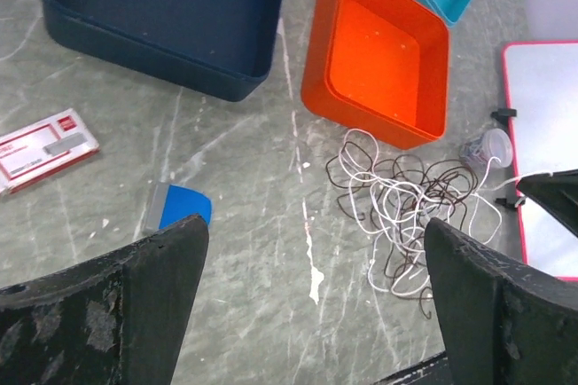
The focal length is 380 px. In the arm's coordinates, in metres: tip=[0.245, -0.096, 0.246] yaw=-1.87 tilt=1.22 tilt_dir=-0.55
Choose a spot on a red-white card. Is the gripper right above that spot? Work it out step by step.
Red-white card: pixel (34, 150)
Spot straight below the gripper: (171, 248)
Gap right in the picture ≈ -0.110 m
Gap up in the picture ≈ 0.066 m
Picture right, in the arm's axes = (cos(yaw), sin(yaw)) = (cos(-1.87), sin(-1.87)) = (-0.295, -0.956)
Picture up, in the arm's axes = (-sin(yaw), cos(yaw)) = (0.956, -0.295)
Move = gap right * picture right + gap up * picture up = -0.110 * (-0.295, -0.956) + 0.066 * (0.956, -0.295) = (0.096, 0.086) m
Goal = tip + move = (0.245, -0.096) + (0.096, 0.086) = (0.341, -0.010) m
Distance to move = sqrt(0.096^2 + 0.086^2) = 0.129 m
Lined up (within 0.02 m)? 0.129 >= 0.02, so no
